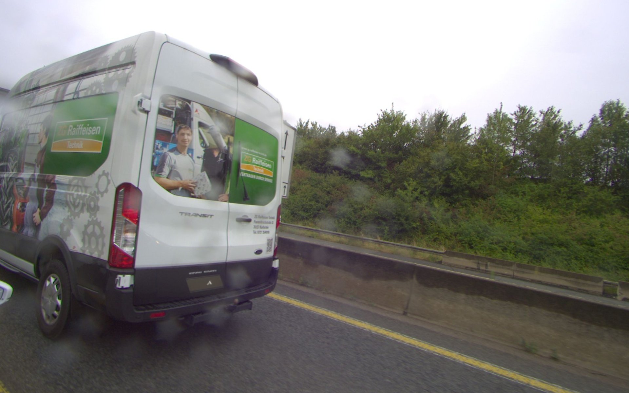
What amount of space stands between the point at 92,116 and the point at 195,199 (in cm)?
116

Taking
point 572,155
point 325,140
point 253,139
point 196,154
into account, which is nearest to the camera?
point 196,154

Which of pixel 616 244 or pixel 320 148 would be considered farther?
pixel 320 148

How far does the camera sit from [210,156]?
284 cm

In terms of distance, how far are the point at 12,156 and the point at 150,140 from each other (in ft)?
8.65

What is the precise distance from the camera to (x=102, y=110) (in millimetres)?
2738

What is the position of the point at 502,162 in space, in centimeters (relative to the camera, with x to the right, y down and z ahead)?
(1571, -343, 2722)

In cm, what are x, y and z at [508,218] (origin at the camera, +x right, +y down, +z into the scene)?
(1527, 98, 2558)

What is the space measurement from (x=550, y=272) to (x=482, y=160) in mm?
13829

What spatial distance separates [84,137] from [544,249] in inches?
1060

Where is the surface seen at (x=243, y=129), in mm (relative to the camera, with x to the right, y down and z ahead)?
(-703, -708, 3147)

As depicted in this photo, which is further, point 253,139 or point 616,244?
point 616,244

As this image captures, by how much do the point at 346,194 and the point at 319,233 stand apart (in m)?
6.47

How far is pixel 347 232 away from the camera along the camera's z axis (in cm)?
2824

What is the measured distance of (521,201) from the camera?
26.3 metres

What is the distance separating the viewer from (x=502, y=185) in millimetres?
29557

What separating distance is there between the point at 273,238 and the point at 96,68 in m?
2.27

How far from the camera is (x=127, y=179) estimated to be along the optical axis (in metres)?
2.41

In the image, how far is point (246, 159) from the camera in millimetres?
3217

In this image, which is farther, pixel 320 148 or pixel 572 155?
pixel 320 148

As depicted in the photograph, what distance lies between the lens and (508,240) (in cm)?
2348

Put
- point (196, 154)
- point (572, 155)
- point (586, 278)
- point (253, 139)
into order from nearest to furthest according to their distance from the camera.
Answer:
point (196, 154) → point (253, 139) → point (586, 278) → point (572, 155)

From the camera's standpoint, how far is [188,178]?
8.77ft
